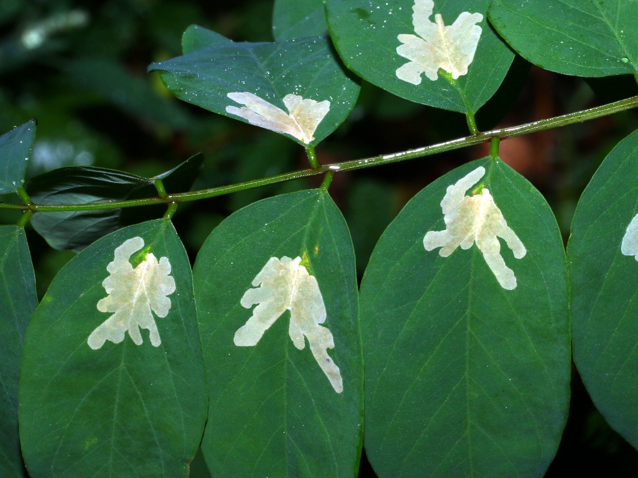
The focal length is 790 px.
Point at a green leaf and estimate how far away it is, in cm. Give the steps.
Position in the image: (265, 78)
Edge pixels: (150, 69), (358, 84)
Apparent size = √((358 - 150)² + (84 - 69)²) = 209 px
True size ≈ 2.6 cm
Distance from the camera = focal length · true size / apparent size = 790 · 2.6 / 209 = 9.8 cm
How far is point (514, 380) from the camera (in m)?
0.09
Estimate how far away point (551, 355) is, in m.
0.09
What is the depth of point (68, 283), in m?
0.09
